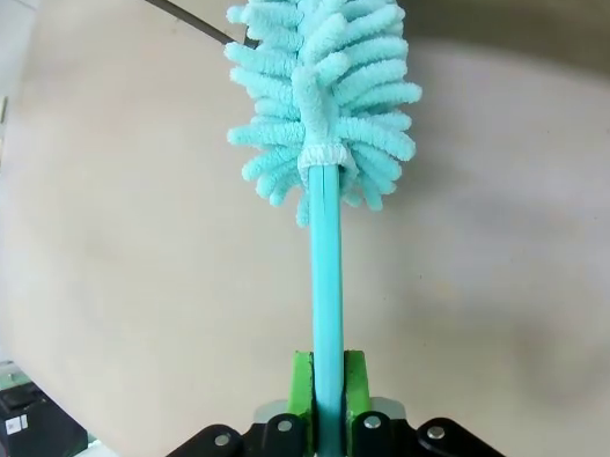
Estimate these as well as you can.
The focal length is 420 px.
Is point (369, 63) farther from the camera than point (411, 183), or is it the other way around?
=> point (411, 183)
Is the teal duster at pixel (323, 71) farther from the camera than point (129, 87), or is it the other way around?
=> point (129, 87)
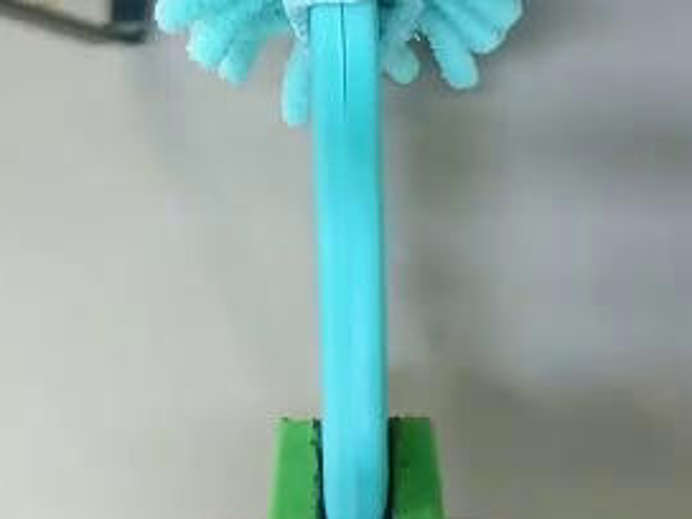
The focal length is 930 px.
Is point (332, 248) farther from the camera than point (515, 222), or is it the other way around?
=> point (515, 222)
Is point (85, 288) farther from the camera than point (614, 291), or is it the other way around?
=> point (85, 288)
